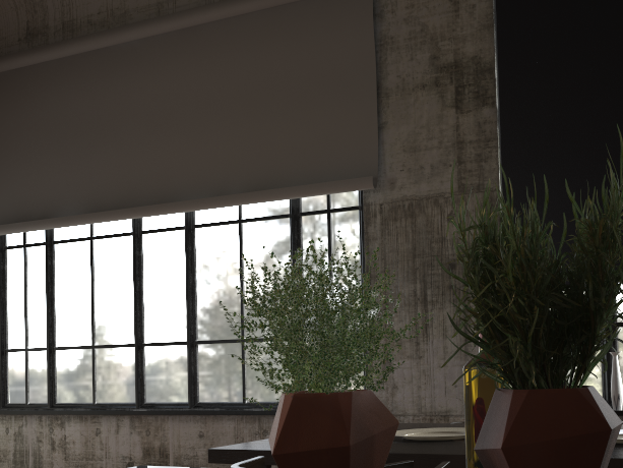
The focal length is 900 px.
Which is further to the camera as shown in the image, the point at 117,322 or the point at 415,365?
the point at 117,322

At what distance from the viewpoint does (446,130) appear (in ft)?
22.7

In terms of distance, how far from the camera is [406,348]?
22.6 ft

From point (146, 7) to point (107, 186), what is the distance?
1.67m

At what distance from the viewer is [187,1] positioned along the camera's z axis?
27.5ft

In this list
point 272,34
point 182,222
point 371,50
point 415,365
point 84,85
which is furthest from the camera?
point 84,85

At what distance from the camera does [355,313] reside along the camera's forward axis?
0.98 meters

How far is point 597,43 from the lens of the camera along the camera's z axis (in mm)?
6408

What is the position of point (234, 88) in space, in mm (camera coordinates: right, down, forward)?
(-653, -1239, 7964)

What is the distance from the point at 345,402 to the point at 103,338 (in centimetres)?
803

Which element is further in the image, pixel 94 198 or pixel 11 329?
pixel 11 329

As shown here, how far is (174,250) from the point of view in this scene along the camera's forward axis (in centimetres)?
831

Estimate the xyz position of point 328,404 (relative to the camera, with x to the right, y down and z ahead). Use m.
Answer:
(0.02, 0.17, 0.90)

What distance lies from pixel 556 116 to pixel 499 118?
0.45 m

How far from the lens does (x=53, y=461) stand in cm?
868

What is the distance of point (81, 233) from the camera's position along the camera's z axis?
890cm

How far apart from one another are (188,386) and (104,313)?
1.21 meters

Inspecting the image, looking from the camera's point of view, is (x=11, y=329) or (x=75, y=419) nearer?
(x=75, y=419)

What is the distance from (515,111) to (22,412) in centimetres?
551

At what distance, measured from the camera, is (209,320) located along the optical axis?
8.02m

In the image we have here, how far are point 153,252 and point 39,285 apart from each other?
1.48 m

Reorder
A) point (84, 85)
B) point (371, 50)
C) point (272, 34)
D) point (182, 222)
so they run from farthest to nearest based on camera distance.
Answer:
point (84, 85)
point (182, 222)
point (272, 34)
point (371, 50)

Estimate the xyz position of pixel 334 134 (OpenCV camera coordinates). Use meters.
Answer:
(0.19, -0.79, 7.39)
